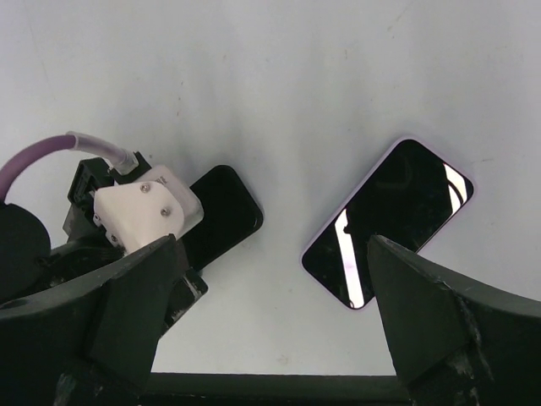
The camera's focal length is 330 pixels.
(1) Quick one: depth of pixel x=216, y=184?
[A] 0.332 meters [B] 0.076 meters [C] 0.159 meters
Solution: A
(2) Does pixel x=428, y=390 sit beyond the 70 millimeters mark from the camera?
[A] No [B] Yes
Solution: B
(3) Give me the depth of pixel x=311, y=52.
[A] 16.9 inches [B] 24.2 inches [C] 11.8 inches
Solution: C
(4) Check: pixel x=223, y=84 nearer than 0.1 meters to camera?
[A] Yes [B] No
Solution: B
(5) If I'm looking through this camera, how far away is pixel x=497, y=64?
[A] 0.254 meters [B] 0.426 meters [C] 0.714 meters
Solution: A
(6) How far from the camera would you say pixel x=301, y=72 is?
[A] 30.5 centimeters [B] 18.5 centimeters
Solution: A
